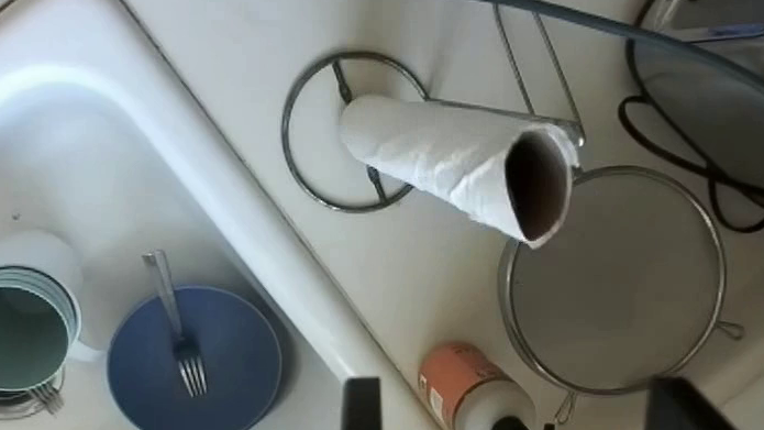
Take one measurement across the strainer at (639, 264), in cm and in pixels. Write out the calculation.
True size: about 21.9 cm
Opposite edges: (530, 369), (702, 205)
Size in the image = sqrt((702 - 530)^2 + (369 - 205)^2) = 238 px
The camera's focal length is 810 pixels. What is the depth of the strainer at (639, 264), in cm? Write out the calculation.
Depth = focal length * true size / size in the image = 810 * 21.9 / 238 = 74.5 cm
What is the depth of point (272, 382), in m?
0.82
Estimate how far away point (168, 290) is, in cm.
76.1
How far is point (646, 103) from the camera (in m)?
0.70
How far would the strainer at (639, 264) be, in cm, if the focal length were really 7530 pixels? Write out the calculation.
Depth = focal length * true size / size in the image = 7530 * 21.9 / 238 = 692.9 cm
